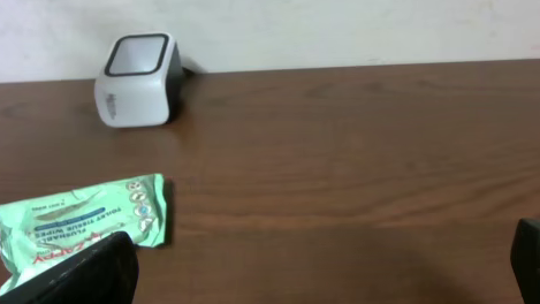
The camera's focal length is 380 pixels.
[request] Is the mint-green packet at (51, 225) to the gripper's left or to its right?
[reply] Left
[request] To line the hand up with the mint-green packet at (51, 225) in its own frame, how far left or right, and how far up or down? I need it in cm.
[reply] 20.6 centimetres to the left and 11.9 centimetres down
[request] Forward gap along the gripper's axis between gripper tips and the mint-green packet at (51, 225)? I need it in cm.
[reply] About 15.5 centimetres
